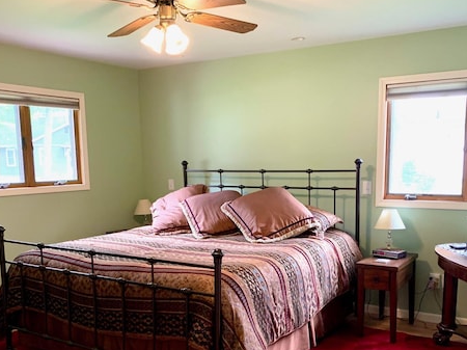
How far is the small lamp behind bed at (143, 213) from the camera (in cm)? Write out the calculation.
Endpoints: (143, 198), (143, 224)
True span ≈ 27.2 cm
Span in the image = 224 - 198 = 26 px
Focal length ≈ 500 px
Distance from the camera = focal length · true span / span in the image = 500 · 27.2 / 26 = 523.1 cm
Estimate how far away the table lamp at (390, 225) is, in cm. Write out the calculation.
Endpoints: (392, 208), (389, 258)
True span ≈ 39.6 cm
Span in the image = √((392 - 389)² + (258 - 208)²) = 50 px
Distance from the camera = focal length · true span / span in the image = 500 · 39.6 / 50 = 396.0 cm
